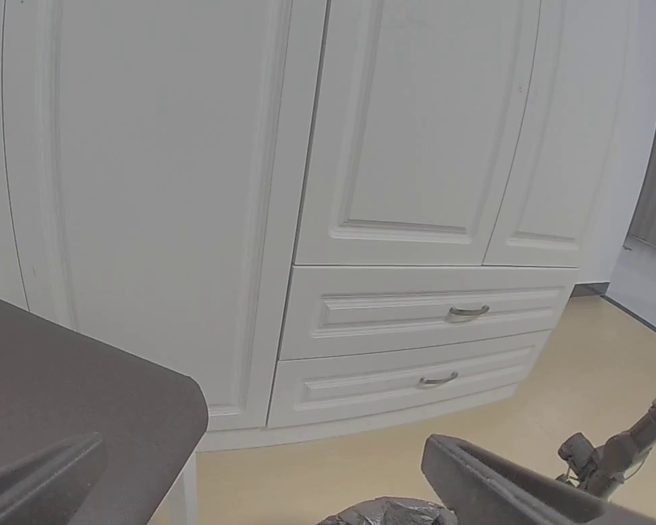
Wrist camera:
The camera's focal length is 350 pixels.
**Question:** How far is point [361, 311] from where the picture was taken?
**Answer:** approximately 618mm

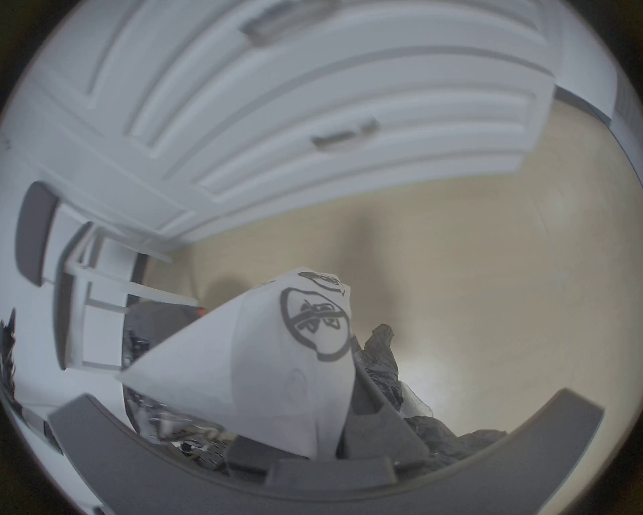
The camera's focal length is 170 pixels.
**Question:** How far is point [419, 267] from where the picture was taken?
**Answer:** approximately 294mm

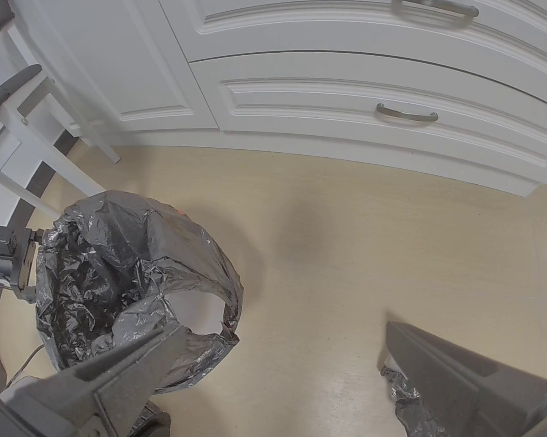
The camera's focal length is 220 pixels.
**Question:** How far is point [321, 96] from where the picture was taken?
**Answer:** approximately 354mm

